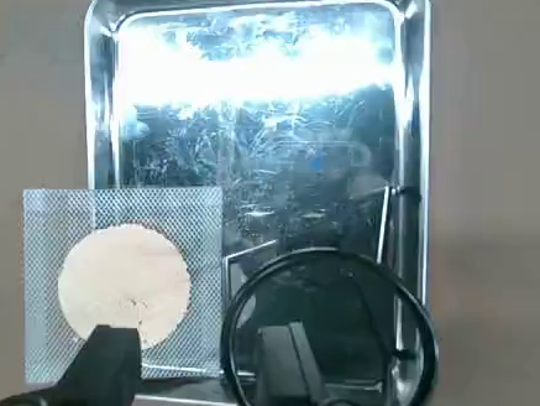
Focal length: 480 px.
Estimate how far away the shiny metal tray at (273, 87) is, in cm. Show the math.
Real span: about 20.3 cm
Opposite edges: (87, 136), (427, 130)
Span in pixels = sqrt((427 - 87)^2 + (136 - 130)^2) = 340 px
Depth = focal length * real span / span in pixels = 480 * 20.3 / 340 = 28.7 cm
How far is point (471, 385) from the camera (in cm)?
28.8
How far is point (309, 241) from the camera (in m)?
0.300
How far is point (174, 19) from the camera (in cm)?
30.5
